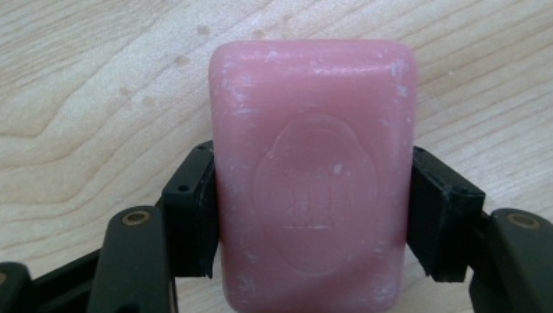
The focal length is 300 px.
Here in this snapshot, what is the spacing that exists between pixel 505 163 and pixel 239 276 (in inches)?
3.83

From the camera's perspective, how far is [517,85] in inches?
3.88

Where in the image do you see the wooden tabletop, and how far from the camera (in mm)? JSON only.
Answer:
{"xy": [71, 75], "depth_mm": 100}

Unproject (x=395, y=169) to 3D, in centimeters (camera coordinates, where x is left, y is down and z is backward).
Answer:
(-2.7, 0.3, -6.8)

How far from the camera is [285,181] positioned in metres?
0.07

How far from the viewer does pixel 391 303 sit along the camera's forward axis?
7.8 cm

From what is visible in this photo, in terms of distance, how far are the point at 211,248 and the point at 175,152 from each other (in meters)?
0.04

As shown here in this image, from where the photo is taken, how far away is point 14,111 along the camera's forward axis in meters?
0.10

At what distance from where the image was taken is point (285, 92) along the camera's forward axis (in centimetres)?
6.4

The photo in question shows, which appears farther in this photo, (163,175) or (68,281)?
(163,175)

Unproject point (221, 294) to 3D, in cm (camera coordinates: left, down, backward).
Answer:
(2.1, 5.4, -11.7)

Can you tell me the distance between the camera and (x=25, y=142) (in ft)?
0.34

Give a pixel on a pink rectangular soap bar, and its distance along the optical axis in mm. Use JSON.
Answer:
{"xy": [314, 175], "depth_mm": 68}

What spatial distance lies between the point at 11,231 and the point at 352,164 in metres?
0.13

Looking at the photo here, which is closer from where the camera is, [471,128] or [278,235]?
[278,235]

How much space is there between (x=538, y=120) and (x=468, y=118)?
0.02 m

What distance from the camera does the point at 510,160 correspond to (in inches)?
4.08

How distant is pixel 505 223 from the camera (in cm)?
6.2
